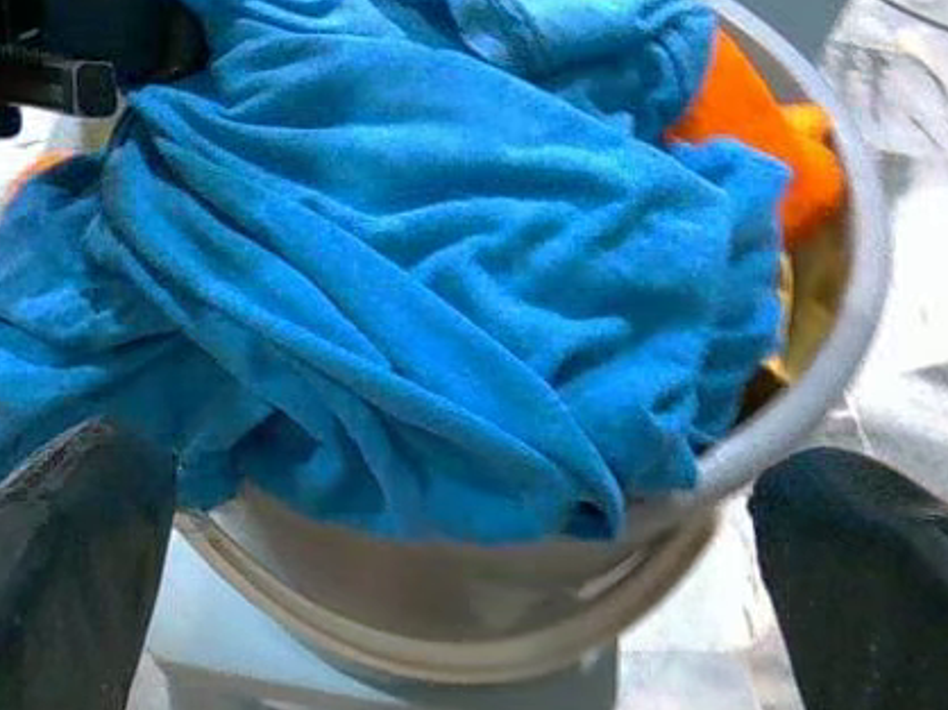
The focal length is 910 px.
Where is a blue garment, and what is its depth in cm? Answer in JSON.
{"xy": [398, 266], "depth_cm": 24.1}
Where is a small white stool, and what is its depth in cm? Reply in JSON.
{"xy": [225, 656], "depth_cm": 56.2}
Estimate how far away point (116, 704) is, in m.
0.089
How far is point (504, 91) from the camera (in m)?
0.253
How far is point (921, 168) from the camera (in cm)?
118.1
